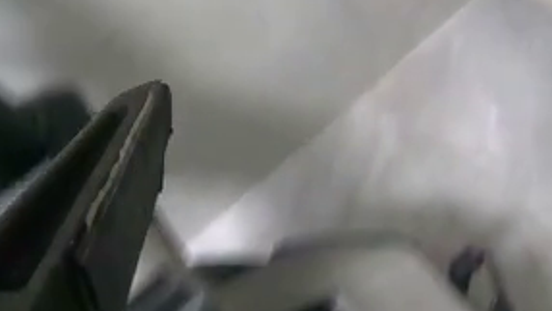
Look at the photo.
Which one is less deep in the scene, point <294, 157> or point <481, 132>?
The closer one is point <481, 132>.
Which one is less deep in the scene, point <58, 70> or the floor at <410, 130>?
The closer one is point <58, 70>.
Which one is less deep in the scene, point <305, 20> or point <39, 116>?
The closer one is point <39, 116>.
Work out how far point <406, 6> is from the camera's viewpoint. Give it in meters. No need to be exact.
It's about 0.92 m away.
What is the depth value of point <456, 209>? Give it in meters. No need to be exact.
Close to 0.92 m.
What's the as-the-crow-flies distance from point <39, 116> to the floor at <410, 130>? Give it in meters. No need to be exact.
Around 0.60 m.
